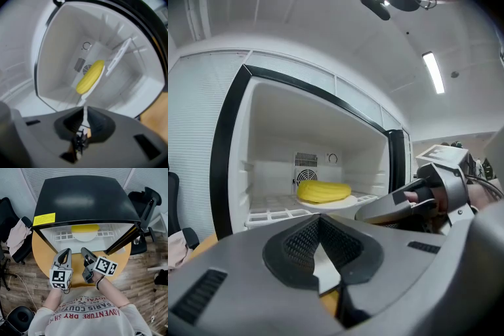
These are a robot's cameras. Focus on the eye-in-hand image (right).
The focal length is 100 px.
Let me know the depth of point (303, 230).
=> ~74 mm.
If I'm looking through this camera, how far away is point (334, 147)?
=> ~416 mm.
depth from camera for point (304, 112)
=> ~157 mm.
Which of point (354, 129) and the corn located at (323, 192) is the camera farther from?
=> Point (354, 129).
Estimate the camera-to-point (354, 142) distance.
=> ~345 mm.
